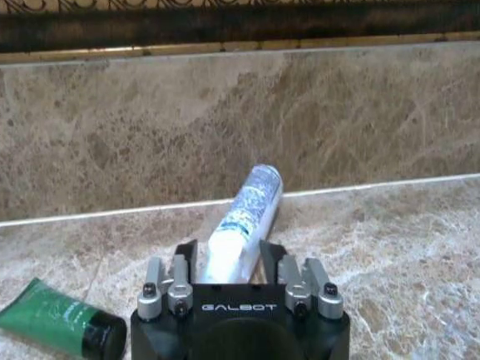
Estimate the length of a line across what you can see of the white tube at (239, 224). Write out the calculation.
Actual size ~ 4.2 cm
Endpoints: (223, 218), (267, 236)
Apparent size = sqrt((267 - 223)**2 + (236 - 218)**2) = 48 px
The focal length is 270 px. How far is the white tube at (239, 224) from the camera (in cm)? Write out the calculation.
Depth = focal length * actual size / apparent size = 270 * 4.2 / 48 = 23.6 cm
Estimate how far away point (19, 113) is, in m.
0.255
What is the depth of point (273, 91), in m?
0.271
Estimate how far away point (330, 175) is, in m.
0.305
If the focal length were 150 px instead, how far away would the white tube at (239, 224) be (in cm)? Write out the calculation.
Depth = focal length * actual size / apparent size = 150 * 4.2 / 48 = 13.1 cm
